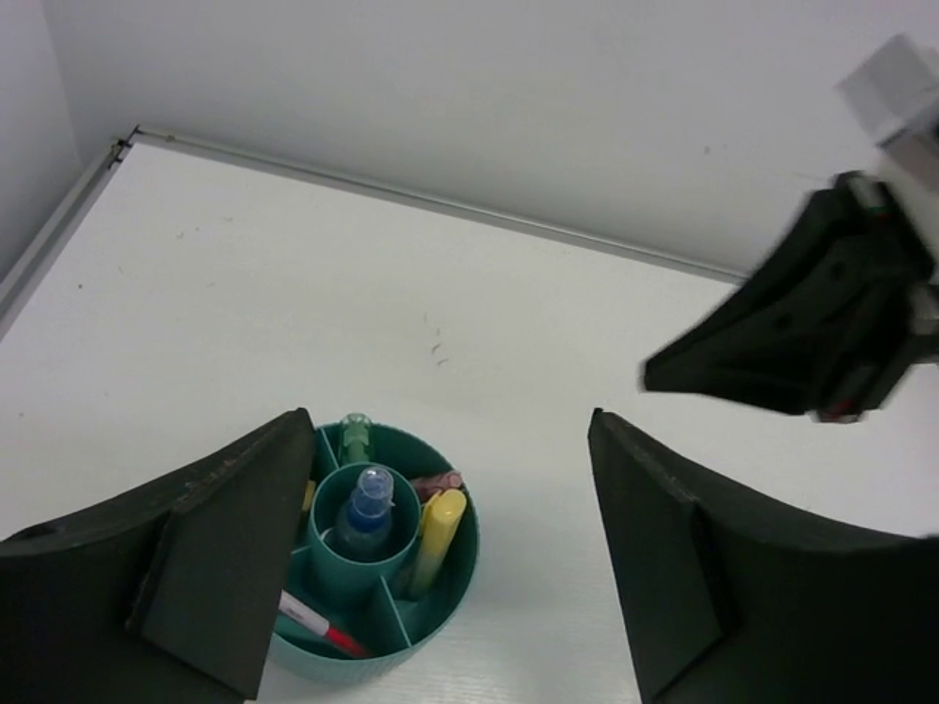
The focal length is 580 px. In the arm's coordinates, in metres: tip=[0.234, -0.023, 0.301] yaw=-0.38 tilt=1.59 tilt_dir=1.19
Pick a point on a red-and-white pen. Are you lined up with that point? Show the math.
Red-and-white pen: at (319, 627)
Where the gripper would land if it went straight down: (331, 670)
Error right in the picture ≈ -0.014 m
Error up in the picture ≈ 0.015 m
Picture right, in the arm's axes = (cos(yaw), sin(yaw)) = (cos(-0.38), sin(-0.38)) = (0.929, -0.371)
Picture up, in the arm's axes = (-sin(yaw), cos(yaw)) = (0.371, 0.929)
Move = error right · picture right + error up · picture up = -0.014 · (0.929, -0.371) + 0.015 · (0.371, 0.929) = (-0.007, 0.019) m
Goal = tip + move = (0.234, -0.023) + (-0.007, 0.019) = (0.227, -0.004) m
Distance to move = √((-0.007)² + 0.019²) = 0.02025 m
Lined up (within 0.02 m)? 0.02025 ≥ 0.02, so no
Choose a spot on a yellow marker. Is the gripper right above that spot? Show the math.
Yellow marker: at (436, 536)
Where the gripper would land if it went straight down: (331, 670)
Error right in the picture ≈ 0.040 m
Error up in the picture ≈ 0.051 m
Picture right, in the arm's axes = (cos(yaw), sin(yaw)) = (cos(-0.38), sin(-0.38)) = (0.929, -0.371)
Picture up, in the arm's axes = (-sin(yaw), cos(yaw)) = (0.371, 0.929)
Move = error right · picture right + error up · picture up = 0.040 · (0.929, -0.371) + 0.051 · (0.371, 0.929) = (0.056, 0.033) m
Goal = tip + move = (0.234, -0.023) + (0.056, 0.033) = (0.290, 0.010) m
Distance to move = √(0.056² + 0.033²) = 0.065 m
Lined up (within 0.02 m)? 0.065 ≥ 0.02, so no
